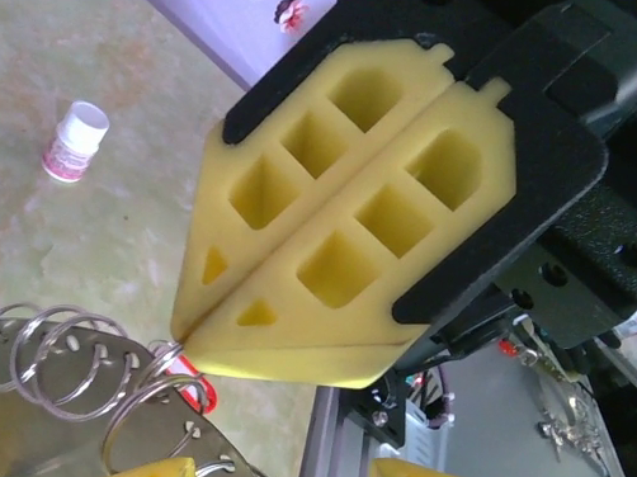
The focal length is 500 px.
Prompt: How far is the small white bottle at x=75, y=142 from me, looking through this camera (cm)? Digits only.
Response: 32.4

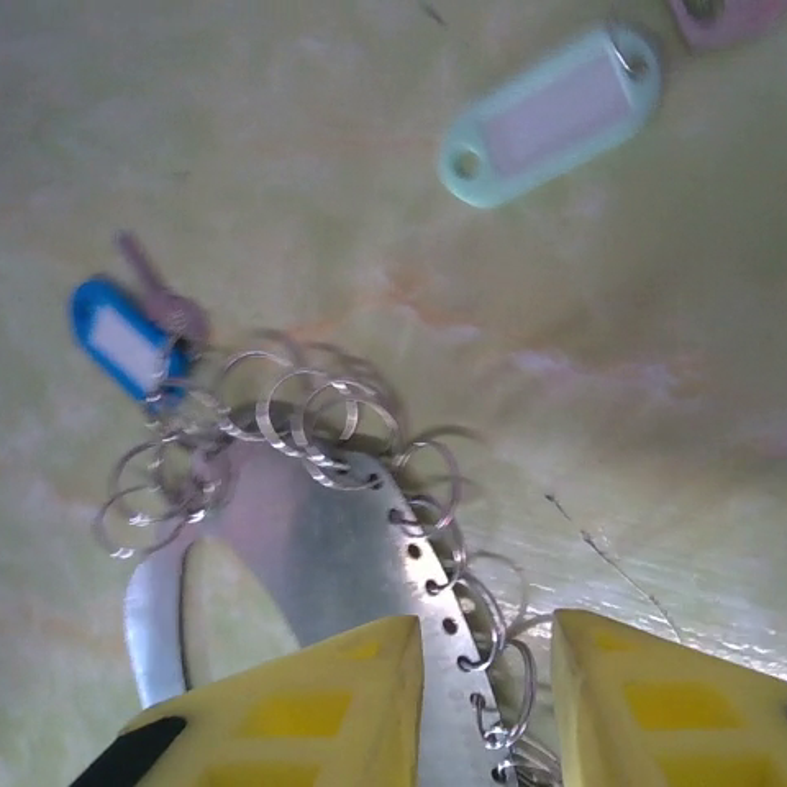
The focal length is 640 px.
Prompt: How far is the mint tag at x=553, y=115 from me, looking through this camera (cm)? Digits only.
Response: 13.2

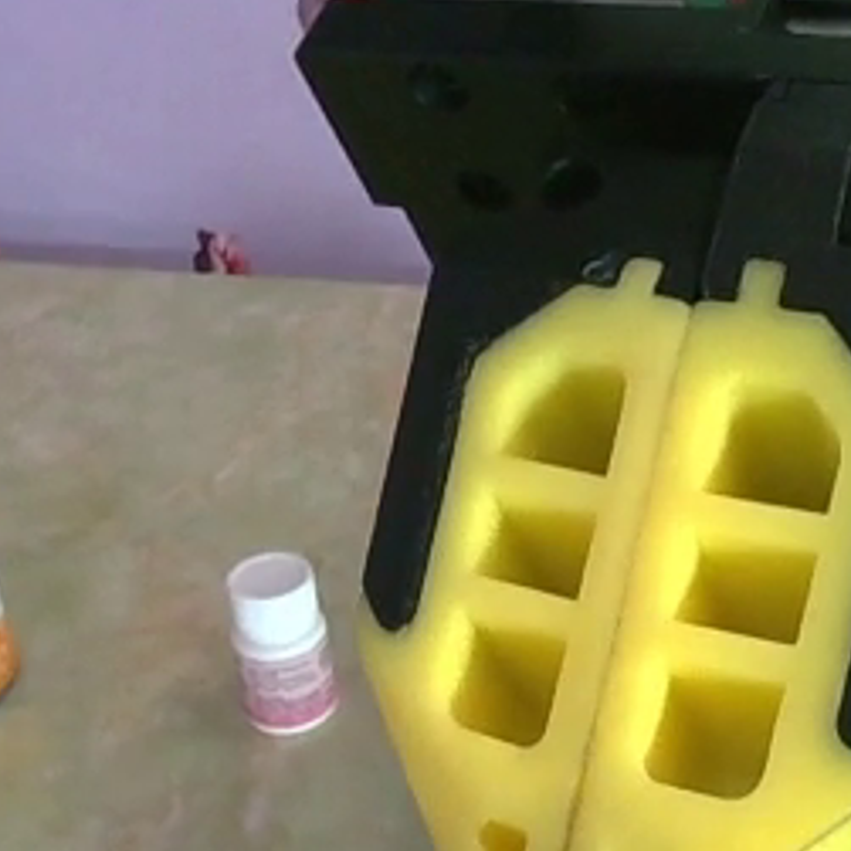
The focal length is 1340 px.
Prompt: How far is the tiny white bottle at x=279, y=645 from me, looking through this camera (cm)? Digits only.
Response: 39.6

